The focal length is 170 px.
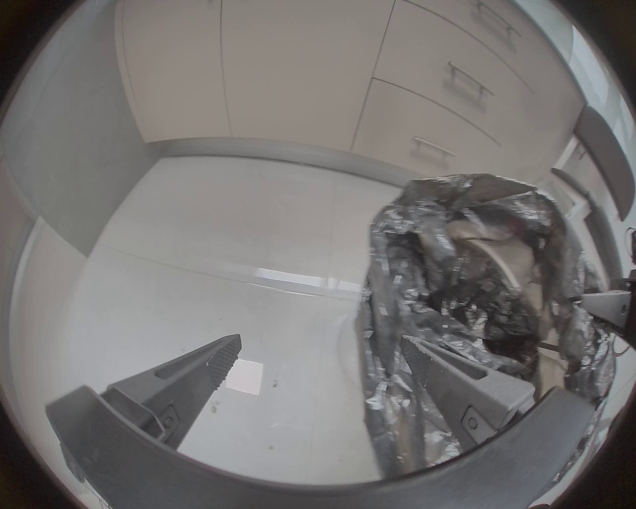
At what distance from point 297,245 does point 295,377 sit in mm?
292

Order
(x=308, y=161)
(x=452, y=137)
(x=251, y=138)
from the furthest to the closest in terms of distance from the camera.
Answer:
(x=308, y=161), (x=251, y=138), (x=452, y=137)

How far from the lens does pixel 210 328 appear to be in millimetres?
296

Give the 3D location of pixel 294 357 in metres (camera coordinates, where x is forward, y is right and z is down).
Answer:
(0.298, -0.045, 0.198)

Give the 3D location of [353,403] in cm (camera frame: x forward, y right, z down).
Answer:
(26.3, 6.9, 28.8)

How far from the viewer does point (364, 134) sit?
1.358ft

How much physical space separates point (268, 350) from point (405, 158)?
0.63 metres

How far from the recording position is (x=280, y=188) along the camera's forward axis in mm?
507

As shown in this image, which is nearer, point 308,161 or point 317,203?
point 317,203

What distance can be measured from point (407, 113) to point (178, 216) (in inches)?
27.37

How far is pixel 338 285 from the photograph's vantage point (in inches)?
15.11

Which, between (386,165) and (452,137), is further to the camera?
(386,165)

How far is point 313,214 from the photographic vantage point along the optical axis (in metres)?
0.48

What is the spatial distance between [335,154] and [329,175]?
7.6 cm

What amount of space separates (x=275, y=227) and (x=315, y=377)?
35.7 centimetres

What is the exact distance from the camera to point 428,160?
44.2cm

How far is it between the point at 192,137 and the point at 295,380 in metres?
0.76

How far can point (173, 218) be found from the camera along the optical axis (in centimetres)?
40.2

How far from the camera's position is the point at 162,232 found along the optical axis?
1.234 ft

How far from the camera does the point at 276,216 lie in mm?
454

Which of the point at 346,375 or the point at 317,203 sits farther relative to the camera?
the point at 317,203

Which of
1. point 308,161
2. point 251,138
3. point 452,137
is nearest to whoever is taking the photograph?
point 452,137

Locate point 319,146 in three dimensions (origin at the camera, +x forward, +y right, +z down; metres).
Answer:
(0.464, 0.005, -0.326)
